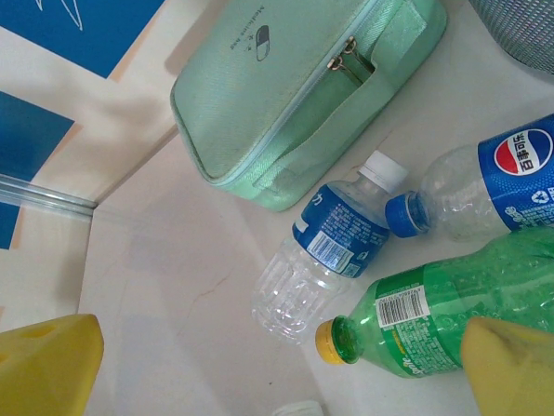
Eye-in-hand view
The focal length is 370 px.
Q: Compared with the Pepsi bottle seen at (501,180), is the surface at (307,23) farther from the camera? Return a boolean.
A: true
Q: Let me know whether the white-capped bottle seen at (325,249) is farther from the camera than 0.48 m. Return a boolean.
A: false
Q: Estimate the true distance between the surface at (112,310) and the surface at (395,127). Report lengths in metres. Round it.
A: 0.54 m
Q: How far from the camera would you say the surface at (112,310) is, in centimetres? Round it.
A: 61 cm
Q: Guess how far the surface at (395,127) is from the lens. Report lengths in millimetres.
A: 311 mm
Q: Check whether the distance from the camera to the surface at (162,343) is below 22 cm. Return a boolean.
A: false
